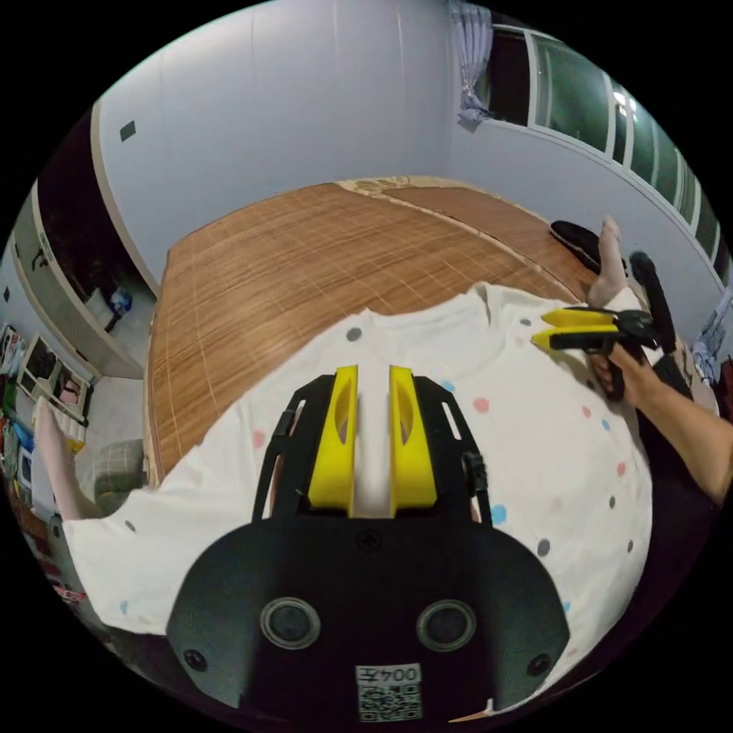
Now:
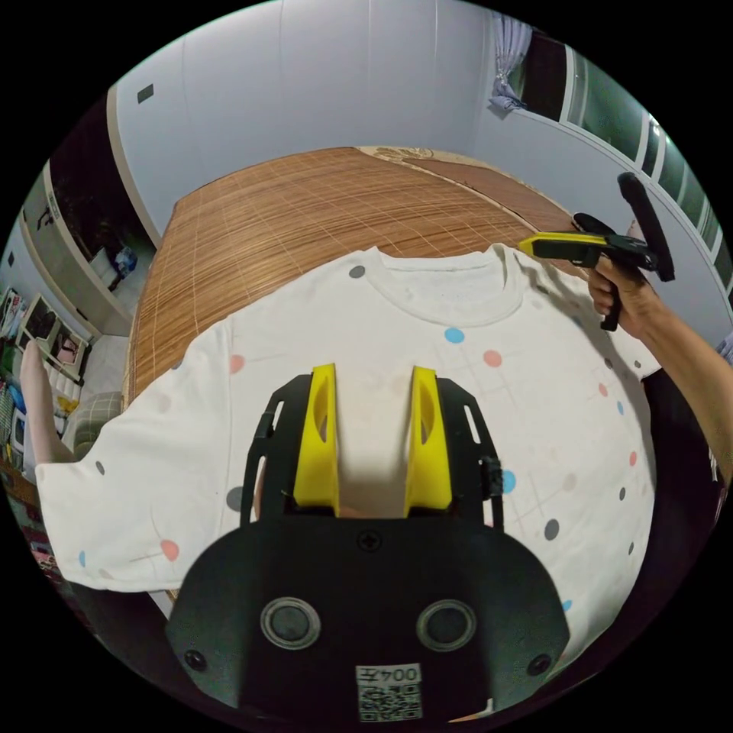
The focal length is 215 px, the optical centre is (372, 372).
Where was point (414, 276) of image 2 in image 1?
[401, 331]
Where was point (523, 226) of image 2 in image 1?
[501, 251]
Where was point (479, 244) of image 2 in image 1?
[459, 284]
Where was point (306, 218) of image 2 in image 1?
[298, 273]
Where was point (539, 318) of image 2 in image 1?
[518, 352]
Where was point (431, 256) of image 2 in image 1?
[415, 305]
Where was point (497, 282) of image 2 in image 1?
[481, 325]
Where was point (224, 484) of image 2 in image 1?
hidden
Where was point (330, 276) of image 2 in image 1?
[329, 341]
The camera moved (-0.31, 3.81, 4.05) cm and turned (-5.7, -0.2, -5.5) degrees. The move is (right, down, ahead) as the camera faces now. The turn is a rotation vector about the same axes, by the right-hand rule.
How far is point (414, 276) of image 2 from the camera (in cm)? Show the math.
Match in image 1: (401, 331)
Lens distortion: too large to triangulate
Depth by eye ≈ 25.7 cm
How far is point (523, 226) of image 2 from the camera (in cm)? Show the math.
Match in image 1: (501, 251)
Lens distortion: too large to triangulate
Depth by eye ≈ 39.5 cm
